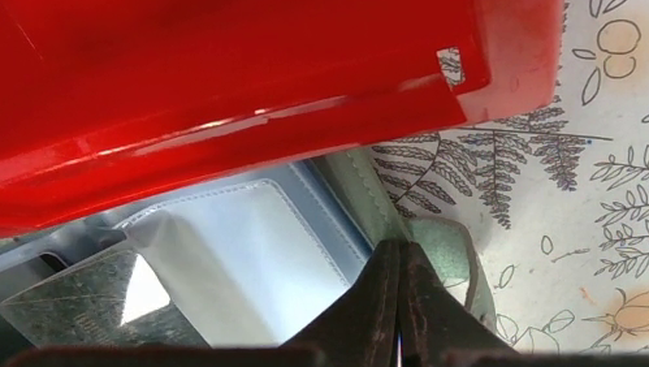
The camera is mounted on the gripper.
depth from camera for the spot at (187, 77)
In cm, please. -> 9.8 centimetres
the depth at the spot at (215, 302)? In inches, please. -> 6.4 inches
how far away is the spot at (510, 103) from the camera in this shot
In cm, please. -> 8.5 centimetres
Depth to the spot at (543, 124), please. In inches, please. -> 4.9 inches
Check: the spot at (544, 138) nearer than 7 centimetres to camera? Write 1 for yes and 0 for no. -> 0
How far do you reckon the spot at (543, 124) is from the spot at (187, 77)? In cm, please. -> 7.8 centimetres
